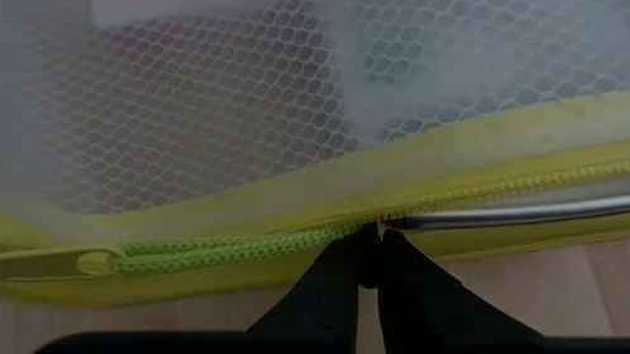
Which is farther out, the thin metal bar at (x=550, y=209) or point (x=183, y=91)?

Point (x=183, y=91) is the more distant one.

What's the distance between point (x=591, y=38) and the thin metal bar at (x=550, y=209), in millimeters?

Close to 52 mm.

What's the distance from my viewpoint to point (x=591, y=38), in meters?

0.105 m from the camera.

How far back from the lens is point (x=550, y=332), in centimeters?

I'd estimate 12.0 cm.

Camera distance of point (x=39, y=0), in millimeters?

I'd estimate 139 mm.

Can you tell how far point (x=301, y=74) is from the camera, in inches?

4.6 in from the camera.

